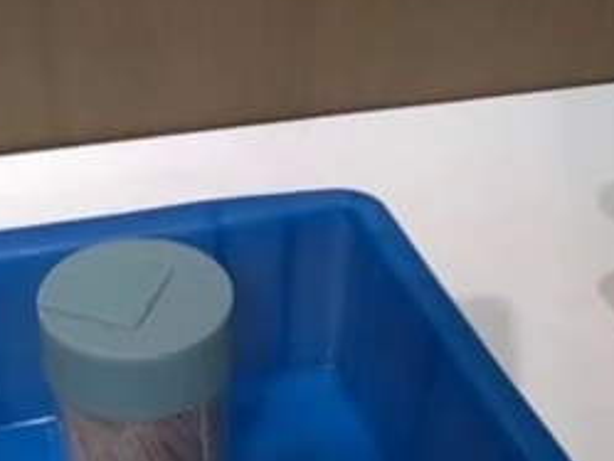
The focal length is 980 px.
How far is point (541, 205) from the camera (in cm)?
44.2
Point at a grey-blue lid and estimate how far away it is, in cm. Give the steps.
Location: (134, 314)
Edge pixels: (40, 330), (230, 330)
Apparent span = 230 − 40 = 190 px
Actual span ≈ 4.4 cm
Depth = focal length × actual span ÷ apparent span = 980 × 4.4 ÷ 190 = 22.7 cm
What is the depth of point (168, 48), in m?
0.457
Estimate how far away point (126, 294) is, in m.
0.234
